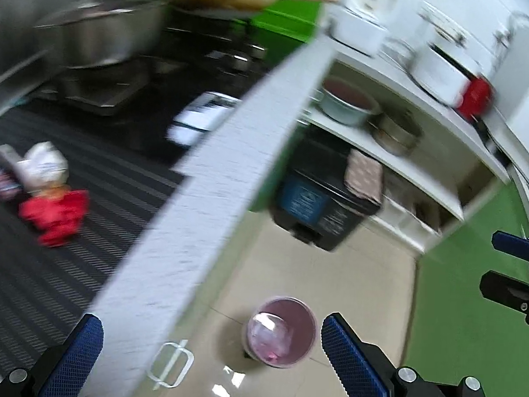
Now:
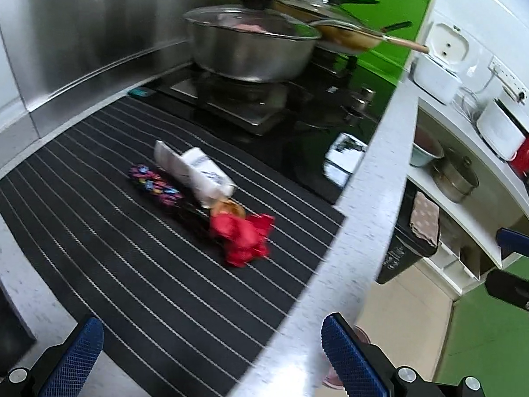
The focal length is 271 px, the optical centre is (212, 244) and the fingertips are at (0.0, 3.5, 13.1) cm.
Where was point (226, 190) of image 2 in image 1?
[49, 175]
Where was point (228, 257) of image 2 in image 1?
[41, 239]
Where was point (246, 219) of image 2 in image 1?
[56, 199]
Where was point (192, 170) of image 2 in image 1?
[16, 165]
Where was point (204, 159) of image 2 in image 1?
[48, 151]
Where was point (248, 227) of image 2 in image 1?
[52, 206]
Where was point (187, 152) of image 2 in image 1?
[32, 148]
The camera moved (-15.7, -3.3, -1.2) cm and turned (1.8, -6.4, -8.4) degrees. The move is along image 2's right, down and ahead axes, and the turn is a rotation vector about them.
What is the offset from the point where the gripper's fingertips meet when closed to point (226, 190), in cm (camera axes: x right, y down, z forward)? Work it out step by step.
In image 1: (49, 175)
Lens distortion: too large to triangulate
Depth: about 29.9 cm
Right of the camera = (x - centre x) * depth / focal length = (226 - 212) * 29.9 / 271 = 1.5 cm
Down from the camera = (y - centre y) * depth / focal length = (190 - 244) * 29.9 / 271 = -6.0 cm
From the fingertips = (right, down, depth) - fingertips = (1.5, -6.0, 29.9) - (0.0, 3.5, 13.1) = (1.5, -9.5, 16.8) cm
Would the fingertips close on that exact spot? no
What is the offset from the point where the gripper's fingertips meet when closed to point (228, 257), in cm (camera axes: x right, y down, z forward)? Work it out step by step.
In image 1: (41, 239)
Lens distortion: too large to triangulate
Depth: about 26.3 cm
Right of the camera = (x - centre x) * depth / focal length = (228 - 212) * 26.3 / 271 = 1.6 cm
Down from the camera = (y - centre y) * depth / focal length = (257 - 244) * 26.3 / 271 = 1.3 cm
From the fingertips = (right, down, depth) - fingertips = (1.6, 1.3, 26.3) - (0.0, 3.5, 13.1) = (1.6, -2.2, 13.2) cm
Would the fingertips close on that exact spot? no
